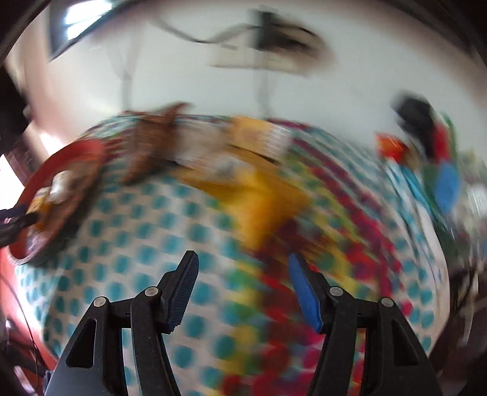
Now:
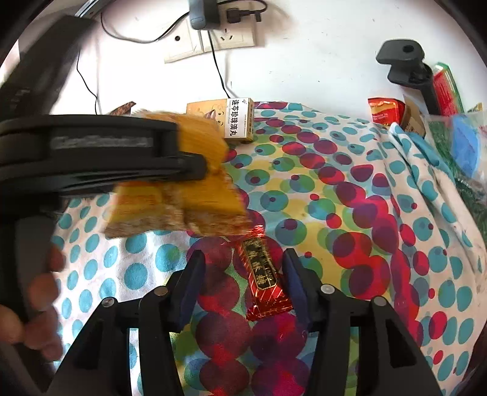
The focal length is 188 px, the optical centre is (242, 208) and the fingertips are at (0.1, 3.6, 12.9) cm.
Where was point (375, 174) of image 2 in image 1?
[372, 201]
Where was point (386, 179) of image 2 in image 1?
[380, 206]
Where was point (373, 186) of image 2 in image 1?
[371, 211]
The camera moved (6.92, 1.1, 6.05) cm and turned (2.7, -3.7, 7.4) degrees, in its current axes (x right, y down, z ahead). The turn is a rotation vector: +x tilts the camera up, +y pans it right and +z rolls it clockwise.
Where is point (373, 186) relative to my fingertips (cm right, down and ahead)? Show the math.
In image 1: (371, 211)
Lens distortion: too large to triangulate
Depth ≈ 15.1 cm
Right of the camera ≈ 12.9 cm
Down from the camera ≈ -2.1 cm
From the fingertips = (right, down, depth) − fingertips = (12.9, -2.1, 15.1) − (0.1, 3.6, 12.9) = (12.8, -5.7, 2.2) cm
Between the fingers? no
